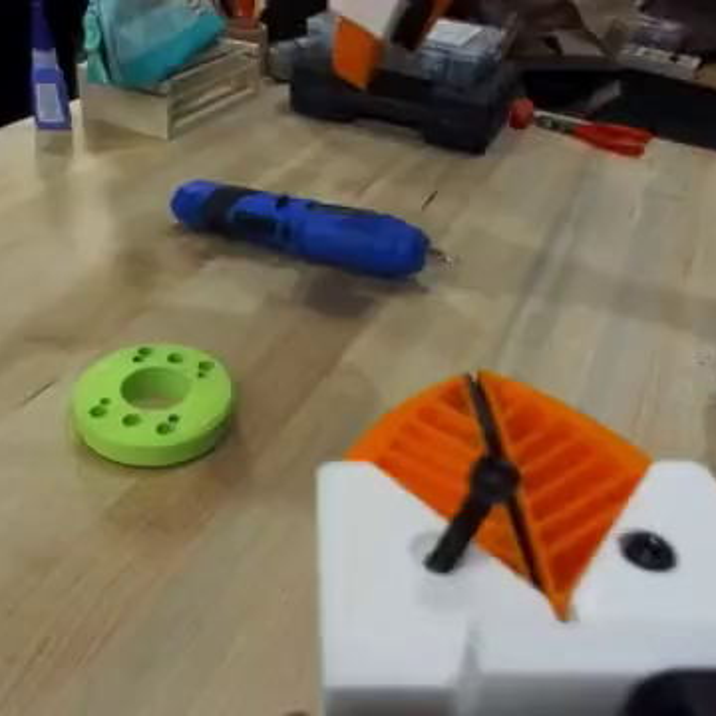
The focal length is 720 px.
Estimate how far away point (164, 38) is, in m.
0.712
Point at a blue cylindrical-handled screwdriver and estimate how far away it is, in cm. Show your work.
Pixel: (347, 237)
Edge pixels: (174, 198), (443, 260)
Apparent size = sqrt((443 - 174)**2 + (260 - 198)**2) = 276 px
True size ~ 22.4 cm
Depth = focal length * true size / apparent size = 720 * 22.4 / 276 = 58.4 cm
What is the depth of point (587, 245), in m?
0.638
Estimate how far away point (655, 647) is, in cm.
8.5
